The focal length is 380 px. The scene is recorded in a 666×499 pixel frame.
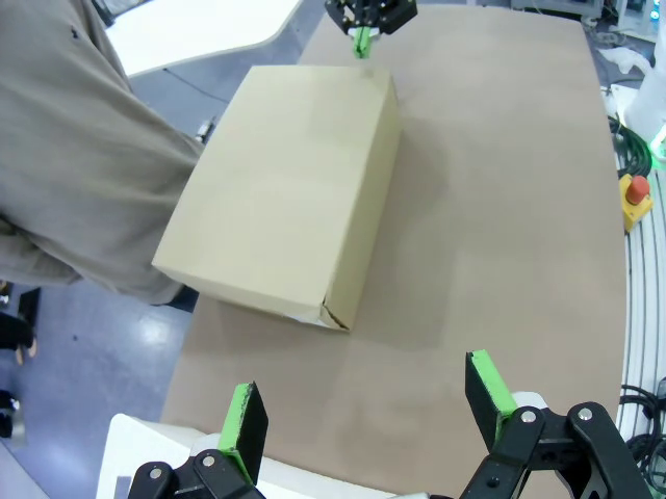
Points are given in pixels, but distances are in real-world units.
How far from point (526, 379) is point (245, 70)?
2.264 meters

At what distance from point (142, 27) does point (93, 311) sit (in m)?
1.582

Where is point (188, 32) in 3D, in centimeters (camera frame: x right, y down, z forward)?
(-43.8, -67.4, 94.9)

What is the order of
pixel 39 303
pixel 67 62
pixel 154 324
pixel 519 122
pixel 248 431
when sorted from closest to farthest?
pixel 248 431 → pixel 67 62 → pixel 519 122 → pixel 154 324 → pixel 39 303

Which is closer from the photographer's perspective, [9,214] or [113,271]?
[9,214]

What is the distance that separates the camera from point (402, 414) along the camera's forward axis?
414mm

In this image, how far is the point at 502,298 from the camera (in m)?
0.436

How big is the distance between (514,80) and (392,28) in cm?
28.3

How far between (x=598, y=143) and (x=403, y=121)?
0.328 m

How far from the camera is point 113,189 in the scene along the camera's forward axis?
0.547 m

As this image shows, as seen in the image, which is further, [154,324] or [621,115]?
[154,324]

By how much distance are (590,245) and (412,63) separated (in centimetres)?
45.0

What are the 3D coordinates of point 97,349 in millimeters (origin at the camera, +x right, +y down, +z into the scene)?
(-1322, 530, 1787)

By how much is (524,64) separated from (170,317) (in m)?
1.753

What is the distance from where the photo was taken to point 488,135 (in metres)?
0.533

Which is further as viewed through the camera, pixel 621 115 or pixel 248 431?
pixel 621 115

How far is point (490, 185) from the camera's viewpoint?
19.66 inches

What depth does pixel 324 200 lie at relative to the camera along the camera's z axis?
0.413 m

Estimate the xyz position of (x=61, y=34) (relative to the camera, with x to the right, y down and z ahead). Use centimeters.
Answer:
(-37.6, -30.6, 36.0)

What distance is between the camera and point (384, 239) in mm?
509

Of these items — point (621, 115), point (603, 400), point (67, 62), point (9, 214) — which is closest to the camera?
point (603, 400)

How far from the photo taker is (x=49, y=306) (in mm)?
2059

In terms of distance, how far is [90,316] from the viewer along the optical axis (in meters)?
1.895
